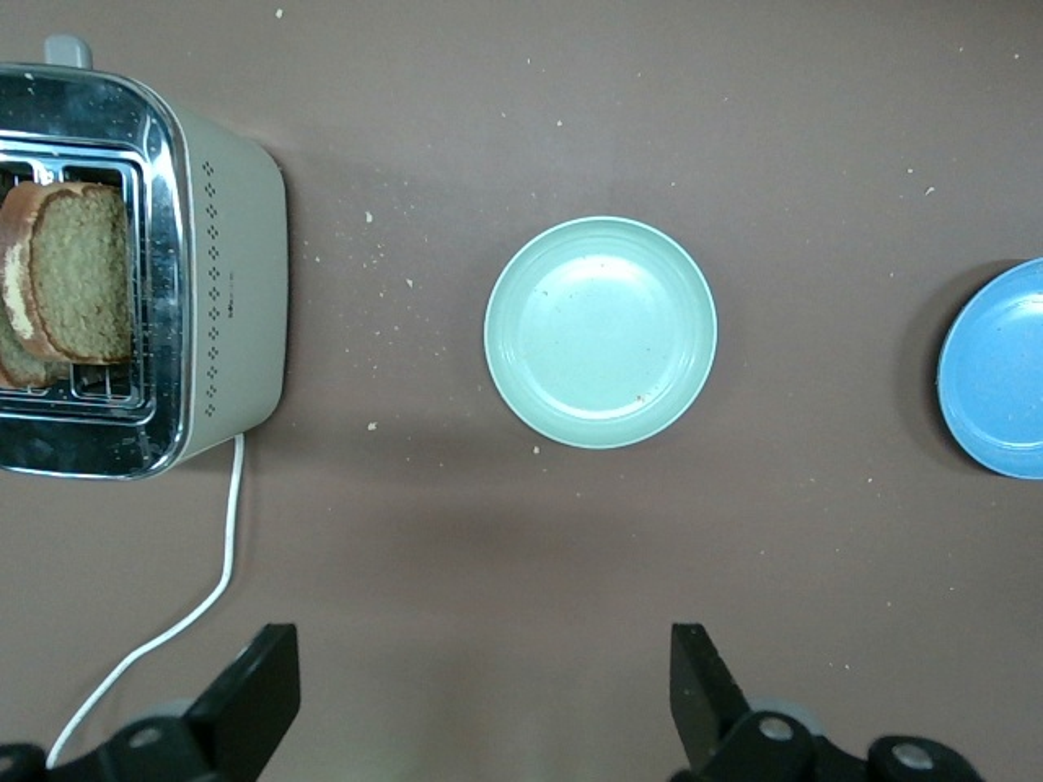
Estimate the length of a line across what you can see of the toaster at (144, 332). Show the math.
True span ~ 23.7 cm
Opposite edges: (144, 85), (144, 476)
Span in the image = 476 - 85 = 391 px
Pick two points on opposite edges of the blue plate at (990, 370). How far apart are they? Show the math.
True span ~ 16.6 cm
Opposite edges: (990, 281), (990, 468)
Span in the image = 468 - 281 = 187 px
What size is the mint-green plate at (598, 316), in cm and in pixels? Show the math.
True span ~ 20.0 cm
Opposite edges: (484, 332), (716, 332)
Span in the image = 716 - 484 = 232 px
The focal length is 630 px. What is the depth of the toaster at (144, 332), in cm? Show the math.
Depth = focal length * true span / span in the image = 630 * 23.7 / 391 = 38.2 cm
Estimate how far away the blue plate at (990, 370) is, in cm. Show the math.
Depth = focal length * true span / span in the image = 630 * 16.6 / 187 = 55.9 cm
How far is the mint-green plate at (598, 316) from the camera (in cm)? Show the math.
Depth = focal length * true span / span in the image = 630 * 20.0 / 232 = 54.3 cm
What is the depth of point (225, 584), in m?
0.60
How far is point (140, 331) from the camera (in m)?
0.39
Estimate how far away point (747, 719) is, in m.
0.11
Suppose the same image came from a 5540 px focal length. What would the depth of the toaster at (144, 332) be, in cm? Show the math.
Depth = focal length * true span / span in the image = 5540 * 23.7 / 391 = 335.8 cm
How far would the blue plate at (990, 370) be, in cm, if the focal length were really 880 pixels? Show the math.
Depth = focal length * true span / span in the image = 880 * 16.6 / 187 = 78.1 cm
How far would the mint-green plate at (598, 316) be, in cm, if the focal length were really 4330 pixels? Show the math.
Depth = focal length * true span / span in the image = 4330 * 20.0 / 232 = 373.3 cm
